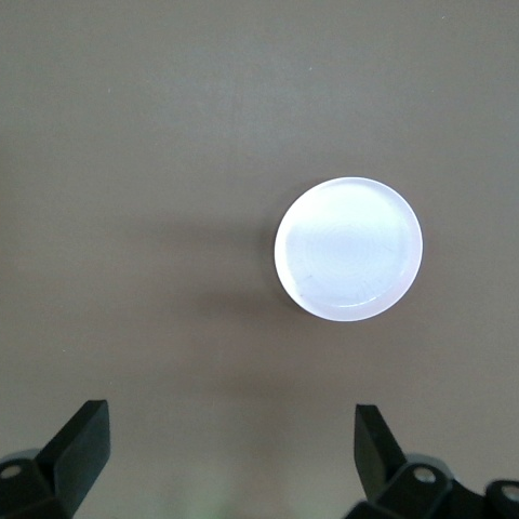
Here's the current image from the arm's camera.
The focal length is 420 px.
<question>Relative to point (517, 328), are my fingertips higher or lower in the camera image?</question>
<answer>Lower</answer>
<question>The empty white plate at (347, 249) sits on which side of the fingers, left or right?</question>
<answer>right</answer>
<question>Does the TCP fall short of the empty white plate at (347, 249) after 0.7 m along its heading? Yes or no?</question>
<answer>No</answer>
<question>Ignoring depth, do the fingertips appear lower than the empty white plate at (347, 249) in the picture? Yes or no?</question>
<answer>Yes</answer>
